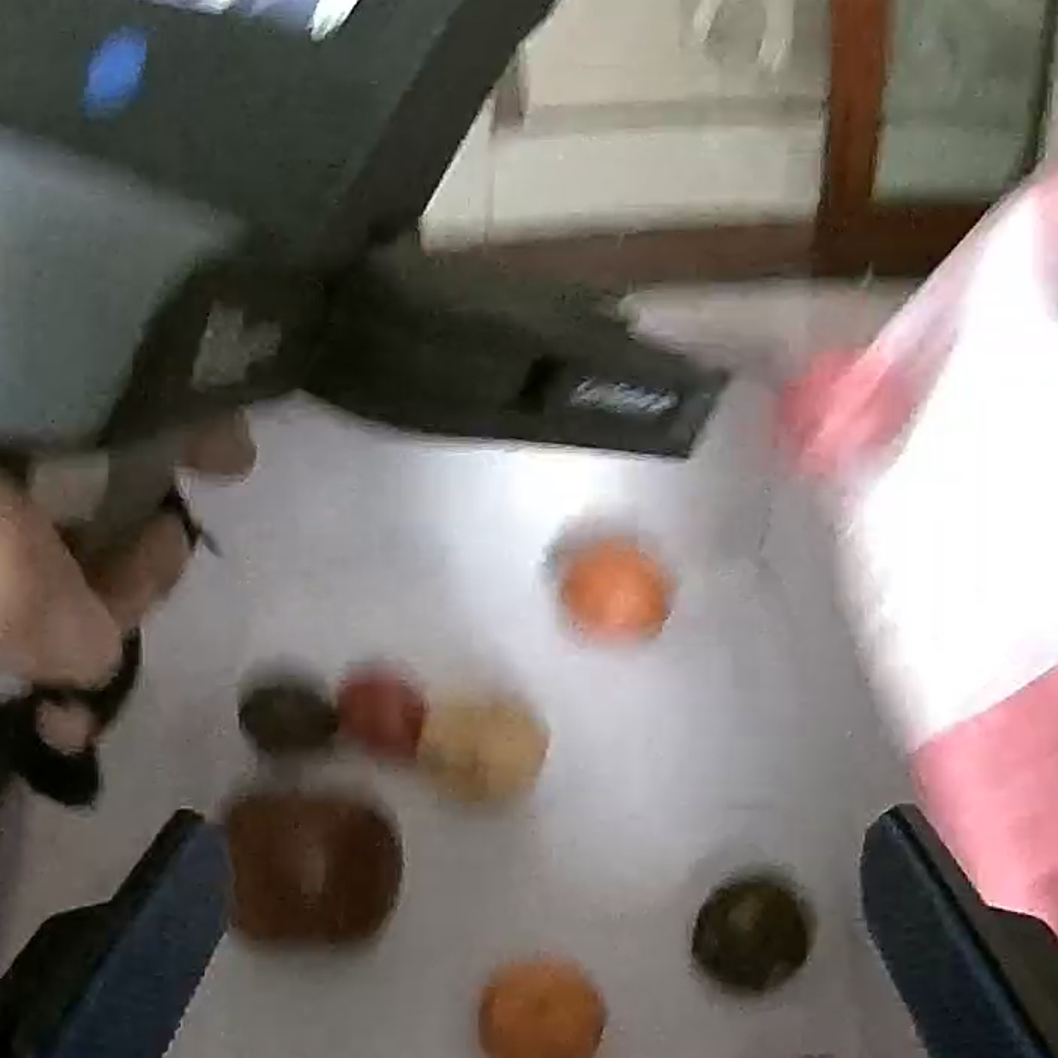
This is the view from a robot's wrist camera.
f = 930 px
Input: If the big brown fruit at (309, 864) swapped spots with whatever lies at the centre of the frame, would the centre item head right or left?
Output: left
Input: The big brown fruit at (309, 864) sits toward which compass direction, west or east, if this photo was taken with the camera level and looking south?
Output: east
